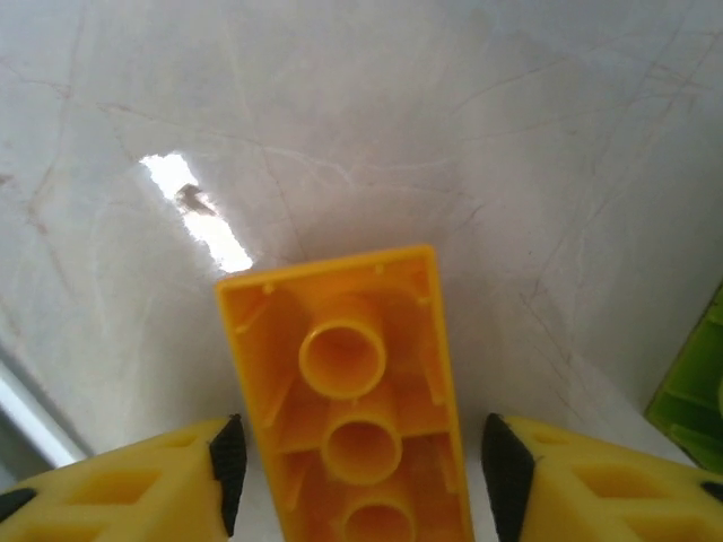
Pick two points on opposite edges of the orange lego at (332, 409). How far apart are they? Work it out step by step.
True size ≈ 3.2 cm
Endpoints: (252, 421), (453, 392)
Size in pixels = sqrt((453 - 252)^2 + (421 - 392)^2) = 203 px
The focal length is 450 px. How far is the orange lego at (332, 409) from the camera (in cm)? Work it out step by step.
Depth = focal length * true size / size in pixels = 450 * 3.2 / 203 = 7.1 cm
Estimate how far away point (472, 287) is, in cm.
8.4
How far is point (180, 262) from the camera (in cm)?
8.6
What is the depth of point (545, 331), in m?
0.086
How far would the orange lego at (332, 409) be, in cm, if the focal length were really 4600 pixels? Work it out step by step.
Depth = focal length * true size / size in pixels = 4600 * 3.2 / 203 = 72.5 cm
